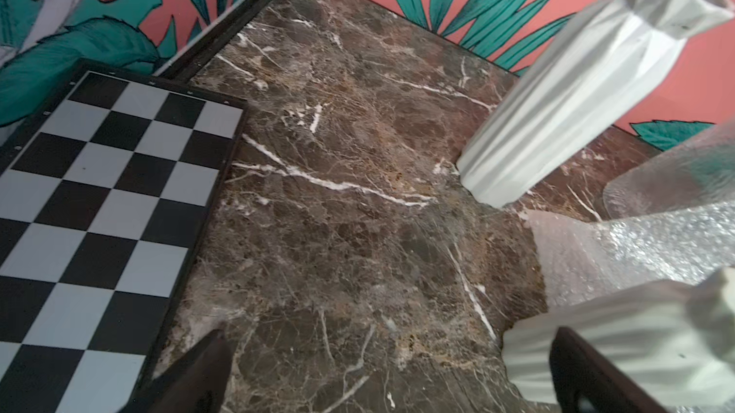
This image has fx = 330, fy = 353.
From the tips of the fingers, how far forward along the approach axis is the short white ribbed vase at (708,340), in m? Roughly is fine. -> 0.04 metres
How far is the tall white ribbed vase at (611,56) from the tool's pointing line, up or down, in the wrist camera image, in m? Roughly is fine. -> 0.05 metres up
Is the gripper going to be short of the tall white ribbed vase at (611,56) even after moving 0.081 metres in the direction it points? (yes/no) -> yes
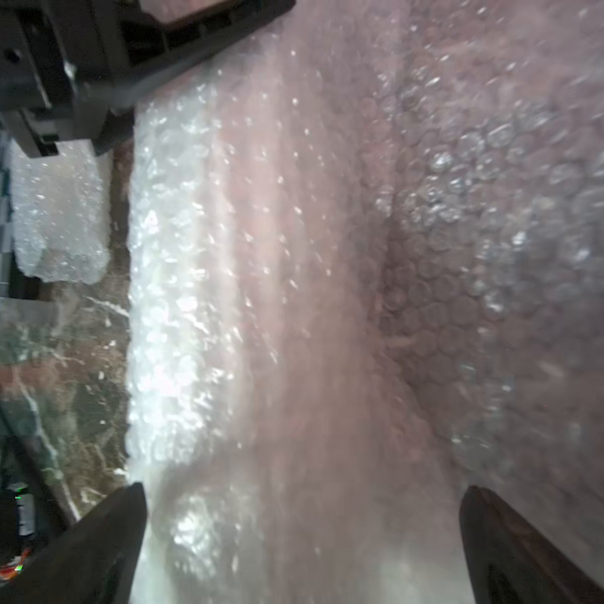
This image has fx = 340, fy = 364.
From the tips of the fingers, how far forward along the approach axis is the bubble wrap at (59,187), in m? Roughly is fine. -> 0.21 metres
How far is the bubble wrap at (59,187) from the tool's pointing line, up or down, in the wrist camera image, in m? Roughly is fine. -> 0.05 metres up
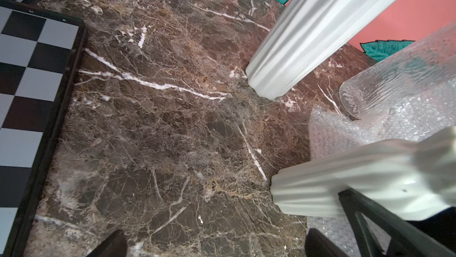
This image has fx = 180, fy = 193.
From the tips of the fingers, how far forward along the approach axis is the short white ribbed vase at (419,178), in m? Roughly is fine. -> 0.03 metres
How far is the tall white ribbed vase at (334,4) from the tool's pointing line, up or down, in the wrist camera image, in m? Roughly is fine. -> 0.11 metres up
